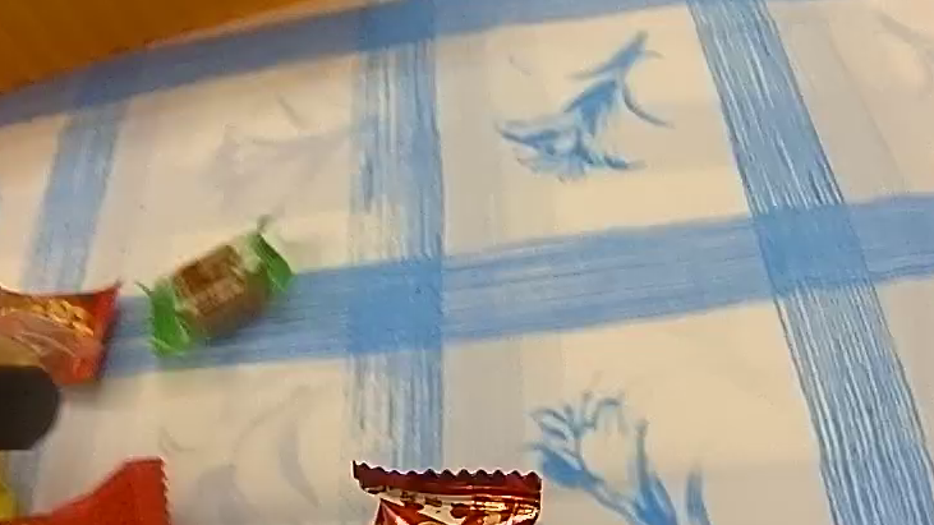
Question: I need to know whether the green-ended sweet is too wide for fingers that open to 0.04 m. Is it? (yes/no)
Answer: No.

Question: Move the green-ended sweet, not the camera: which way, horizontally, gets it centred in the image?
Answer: Right.

